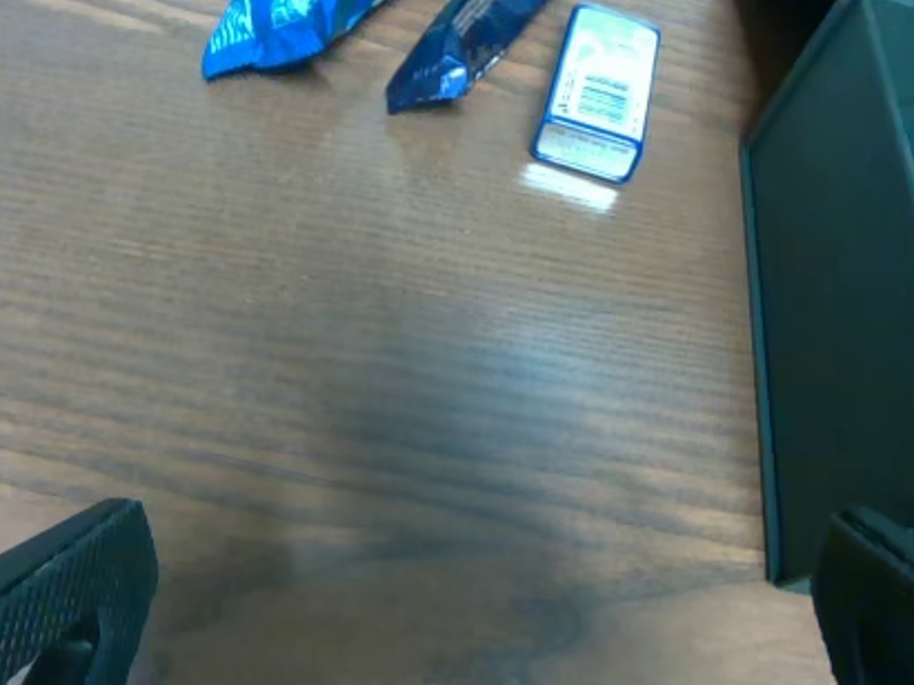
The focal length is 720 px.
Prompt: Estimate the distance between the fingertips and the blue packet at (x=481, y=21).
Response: Roughly 9.0 in

